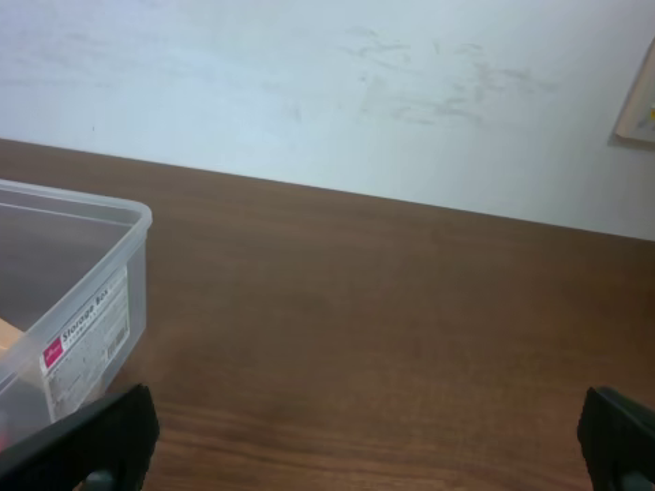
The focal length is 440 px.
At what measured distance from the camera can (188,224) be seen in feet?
1.63

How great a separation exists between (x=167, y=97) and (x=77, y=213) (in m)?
0.33

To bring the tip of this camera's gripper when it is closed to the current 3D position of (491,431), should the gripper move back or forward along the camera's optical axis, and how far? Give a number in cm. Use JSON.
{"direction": "forward", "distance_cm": 20.5}

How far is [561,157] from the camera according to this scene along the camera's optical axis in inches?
22.65

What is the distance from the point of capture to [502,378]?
13.52 inches

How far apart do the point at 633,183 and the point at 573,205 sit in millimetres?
84

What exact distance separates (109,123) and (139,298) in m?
0.39

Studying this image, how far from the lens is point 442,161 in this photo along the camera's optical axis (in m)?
0.59

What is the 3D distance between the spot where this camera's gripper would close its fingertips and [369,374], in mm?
248

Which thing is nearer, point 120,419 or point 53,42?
point 120,419

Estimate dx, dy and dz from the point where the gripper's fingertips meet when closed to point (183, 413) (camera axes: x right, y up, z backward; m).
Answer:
(-0.098, -0.073, -0.195)

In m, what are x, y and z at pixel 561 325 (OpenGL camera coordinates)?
(0.229, -0.078, -0.414)

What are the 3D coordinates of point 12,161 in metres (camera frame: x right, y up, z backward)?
(-0.390, 0.105, -0.580)

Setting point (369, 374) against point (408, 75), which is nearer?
point (369, 374)

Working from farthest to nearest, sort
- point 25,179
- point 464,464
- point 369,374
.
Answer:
point 25,179, point 369,374, point 464,464

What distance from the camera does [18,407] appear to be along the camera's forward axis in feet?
0.66

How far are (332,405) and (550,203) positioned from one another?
0.47 m

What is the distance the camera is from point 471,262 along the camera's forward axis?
1.640 ft

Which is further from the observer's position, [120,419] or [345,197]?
[345,197]

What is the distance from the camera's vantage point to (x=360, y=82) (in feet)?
1.82

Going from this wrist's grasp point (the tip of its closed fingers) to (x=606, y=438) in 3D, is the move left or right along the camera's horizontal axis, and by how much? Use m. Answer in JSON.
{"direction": "right", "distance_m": 0.046}

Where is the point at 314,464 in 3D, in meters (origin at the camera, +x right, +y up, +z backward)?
(-0.007, -0.132, -0.267)

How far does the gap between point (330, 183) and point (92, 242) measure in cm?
35.8

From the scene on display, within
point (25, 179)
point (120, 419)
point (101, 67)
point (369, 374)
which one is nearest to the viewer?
point (120, 419)

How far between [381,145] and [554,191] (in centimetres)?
25.4

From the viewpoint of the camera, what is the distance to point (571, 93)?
535 mm

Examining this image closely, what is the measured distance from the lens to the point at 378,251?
49.6cm
